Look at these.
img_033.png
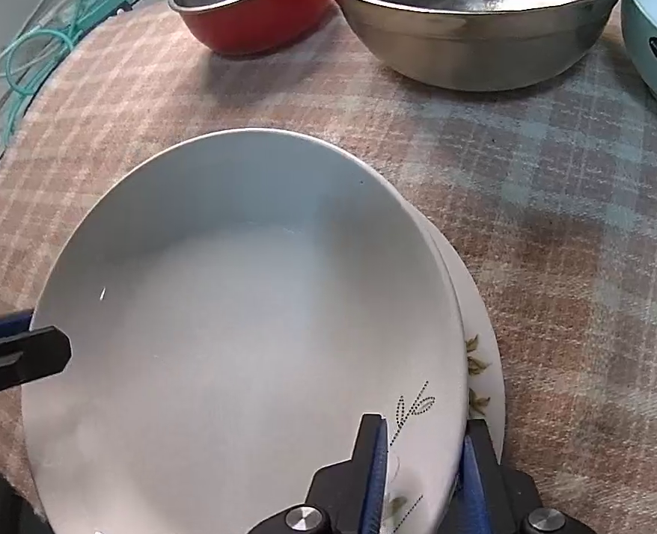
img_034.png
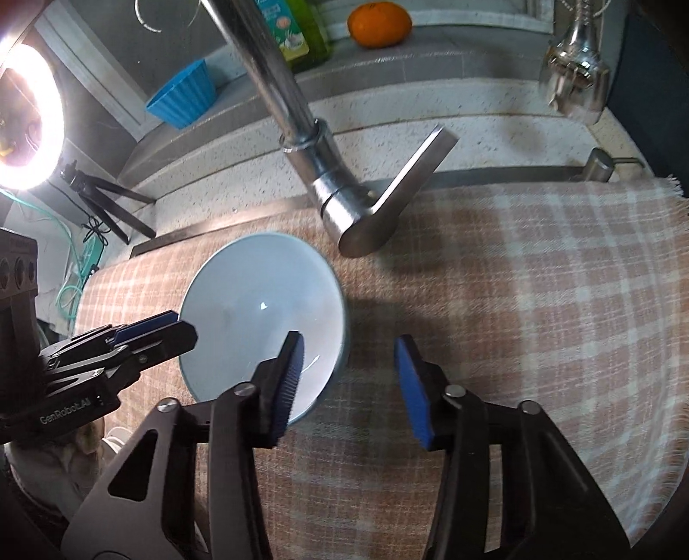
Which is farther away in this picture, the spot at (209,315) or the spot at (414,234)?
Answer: the spot at (414,234)
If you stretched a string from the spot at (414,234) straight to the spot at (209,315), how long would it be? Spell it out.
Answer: one hundred fifty-one millimetres
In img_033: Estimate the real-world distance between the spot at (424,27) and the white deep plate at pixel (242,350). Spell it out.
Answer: one hundred forty-five millimetres
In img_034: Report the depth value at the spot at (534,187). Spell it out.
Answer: one hundred seventy millimetres
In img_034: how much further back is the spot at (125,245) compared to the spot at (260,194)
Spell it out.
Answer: eighty-nine millimetres
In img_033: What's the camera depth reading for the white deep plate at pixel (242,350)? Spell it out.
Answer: one hundred seventy-eight millimetres
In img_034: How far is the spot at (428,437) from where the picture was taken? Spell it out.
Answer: sixty-three millimetres
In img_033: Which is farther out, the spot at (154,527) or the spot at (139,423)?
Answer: the spot at (139,423)
